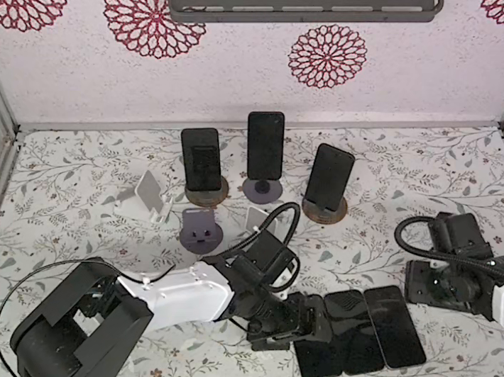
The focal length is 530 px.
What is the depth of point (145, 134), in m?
1.231
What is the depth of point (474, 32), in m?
1.104
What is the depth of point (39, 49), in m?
1.119
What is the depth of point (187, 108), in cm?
124.9
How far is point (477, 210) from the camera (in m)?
1.095
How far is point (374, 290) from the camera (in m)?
0.974
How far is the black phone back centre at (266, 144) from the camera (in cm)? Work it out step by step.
Endpoints: (266, 110), (266, 179)
Real span ≈ 14.2 cm
Span in pixels = 179 - 110 = 69 px
Distance from the camera = focal length × real span / span in pixels = 530 × 14.2 / 69 = 109.1 cm
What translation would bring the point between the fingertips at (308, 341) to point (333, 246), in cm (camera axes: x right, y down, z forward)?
7.0, -13.8, 16.0
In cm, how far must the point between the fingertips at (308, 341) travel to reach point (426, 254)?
28.3
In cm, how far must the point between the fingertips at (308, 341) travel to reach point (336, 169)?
30.4
